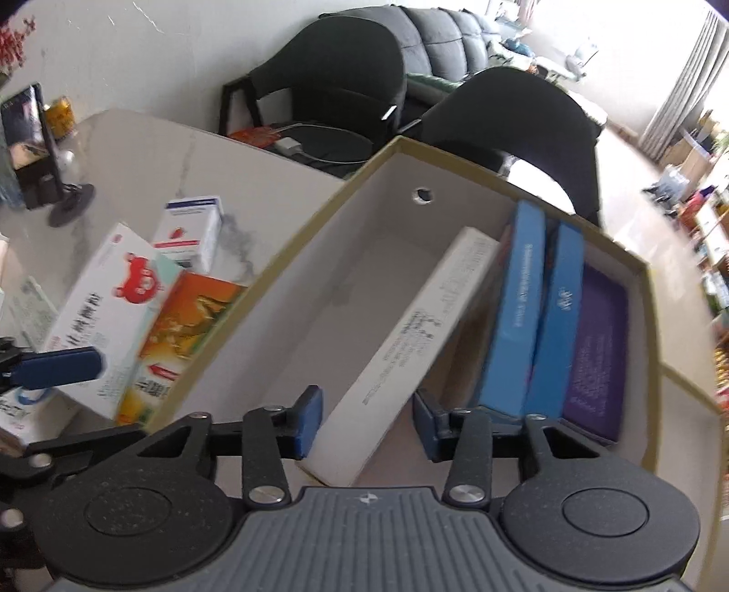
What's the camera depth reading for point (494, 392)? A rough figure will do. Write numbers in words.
Seventeen centimetres
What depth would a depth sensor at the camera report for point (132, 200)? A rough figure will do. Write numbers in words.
Thirty-five centimetres
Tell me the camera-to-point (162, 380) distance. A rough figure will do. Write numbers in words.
Twenty-two centimetres
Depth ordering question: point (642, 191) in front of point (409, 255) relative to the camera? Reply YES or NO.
NO
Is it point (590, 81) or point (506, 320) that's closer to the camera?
Point (506, 320)
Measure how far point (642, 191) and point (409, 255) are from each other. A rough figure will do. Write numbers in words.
Three hundred forty-three centimetres
